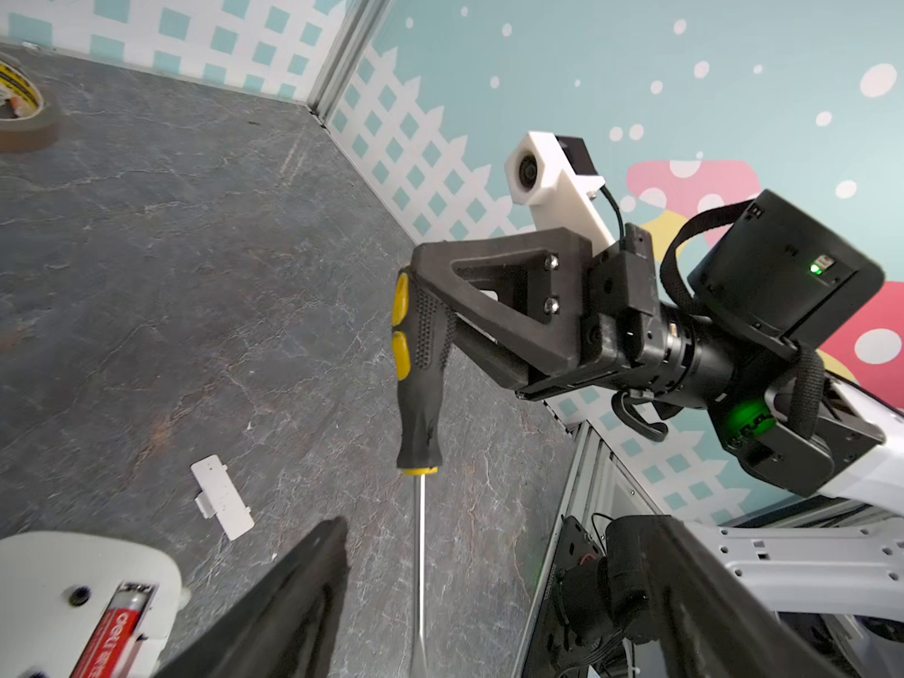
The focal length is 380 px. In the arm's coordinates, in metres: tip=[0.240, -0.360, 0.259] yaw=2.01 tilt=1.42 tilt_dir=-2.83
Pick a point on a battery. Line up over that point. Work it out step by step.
Battery: at (118, 622)
Spot straight below the gripper: below the picture
Error right in the picture: about -0.064 m
Error up in the picture: about 0.018 m
Picture right, in the arm's axes = (cos(yaw), sin(yaw)) = (cos(2.01), sin(2.01)) = (-0.425, 0.905)
Picture up, in the arm's axes = (-sin(yaw), cos(yaw)) = (-0.905, -0.425)
Move = error right * picture right + error up * picture up = -0.064 * (-0.425, 0.905) + 0.018 * (-0.905, -0.425) = (0.011, -0.066) m
New position = tip + move = (0.240, -0.360) + (0.011, -0.066) = (0.251, -0.426) m
Length of the move = sqrt(0.011^2 + (-0.066)^2) = 0.067 m
Lined up before the move (within 0.02 m)? 0.067 >= 0.02, so no
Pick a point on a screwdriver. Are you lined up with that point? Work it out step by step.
Screwdriver: at (424, 321)
Spot straight below the gripper: below the picture
Error right in the picture: about -0.024 m
Error up in the picture: about 0.082 m
Picture right, in the arm's axes = (cos(yaw), sin(yaw)) = (cos(2.01), sin(2.01)) = (-0.425, 0.905)
Picture up, in the arm's axes = (-sin(yaw), cos(yaw)) = (-0.905, -0.425)
Move = error right * picture right + error up * picture up = -0.024 * (-0.425, 0.905) + 0.082 * (-0.905, -0.425) = (-0.064, -0.057) m
New position = tip + move = (0.240, -0.360) + (-0.064, -0.057) = (0.176, -0.417) m
Length of the move = sqrt((-0.064)^2 + (-0.057)^2) = 0.086 m
Lined up (within 0.02 m)? 0.086 >= 0.02, so no
